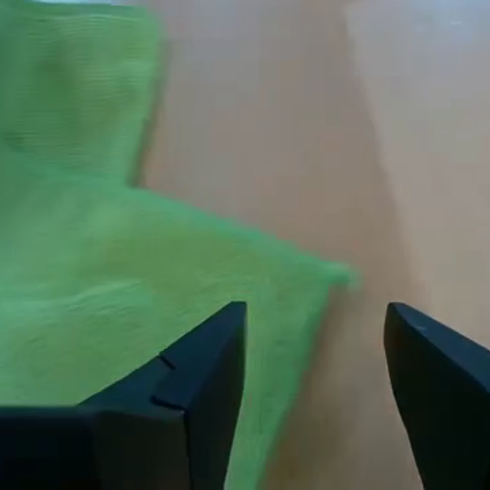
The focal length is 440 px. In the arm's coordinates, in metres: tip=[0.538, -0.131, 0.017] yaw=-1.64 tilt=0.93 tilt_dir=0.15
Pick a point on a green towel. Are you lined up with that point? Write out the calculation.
Green towel: pixel (29, 272)
Going straight down, the gripper lands at: (334, 350)
Offset right in the image ≈ -0.111 m
Offset up in the image ≈ 0.036 m
Image right, in the arm's axes = (cos(yaw), sin(yaw)) = (cos(-1.64), sin(-1.64)) = (-0.069, -0.998)
Image up, in the arm's axes = (-sin(yaw), cos(yaw)) = (0.998, -0.069)
Move = offset right · image right + offset up · image up = -0.111 · (-0.069, -0.998) + 0.036 · (0.998, -0.069) = (0.044, 0.108) m
Target = tip + move = (0.538, -0.131) + (0.044, 0.108) = (0.582, -0.023) m
Distance to move = √(0.044² + 0.108²) = 0.117 m
Lined up (within 0.02 m)? 0.117 ≥ 0.02, so no
